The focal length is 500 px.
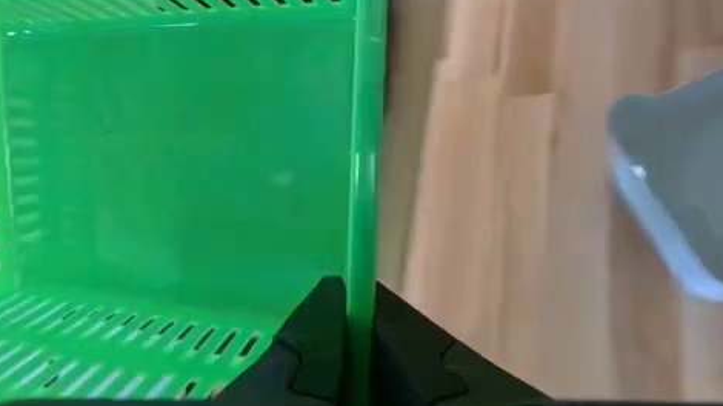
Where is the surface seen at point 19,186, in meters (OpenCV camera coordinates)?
(-0.160, -0.008, 0.218)

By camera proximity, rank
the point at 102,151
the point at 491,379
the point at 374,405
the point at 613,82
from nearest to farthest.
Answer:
the point at 491,379 < the point at 374,405 < the point at 102,151 < the point at 613,82

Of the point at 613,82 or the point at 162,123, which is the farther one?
the point at 613,82

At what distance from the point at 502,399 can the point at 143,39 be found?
0.20m

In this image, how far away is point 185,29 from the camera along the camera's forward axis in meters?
0.20

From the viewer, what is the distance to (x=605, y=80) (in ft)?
1.41

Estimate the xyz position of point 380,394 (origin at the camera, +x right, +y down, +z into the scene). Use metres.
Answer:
(0.003, 0.031, 0.080)

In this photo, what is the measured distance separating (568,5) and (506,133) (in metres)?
0.13

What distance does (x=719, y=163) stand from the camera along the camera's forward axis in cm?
37.7

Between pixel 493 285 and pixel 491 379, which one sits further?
pixel 493 285

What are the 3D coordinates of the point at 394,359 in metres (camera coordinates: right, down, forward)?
(0.005, 0.023, 0.072)

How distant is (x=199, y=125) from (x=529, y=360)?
0.986ft

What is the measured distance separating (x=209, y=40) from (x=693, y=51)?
0.39 m

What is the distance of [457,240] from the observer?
42.7 centimetres

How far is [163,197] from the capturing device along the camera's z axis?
0.20m

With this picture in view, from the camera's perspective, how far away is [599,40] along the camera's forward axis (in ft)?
1.45

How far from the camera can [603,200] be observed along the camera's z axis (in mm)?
398

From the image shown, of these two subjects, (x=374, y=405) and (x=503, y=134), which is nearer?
(x=374, y=405)

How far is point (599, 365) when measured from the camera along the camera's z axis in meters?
0.36

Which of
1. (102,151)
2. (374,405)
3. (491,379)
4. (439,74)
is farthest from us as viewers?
(439,74)

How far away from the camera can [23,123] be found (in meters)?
0.21

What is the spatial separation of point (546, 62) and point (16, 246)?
1.388ft
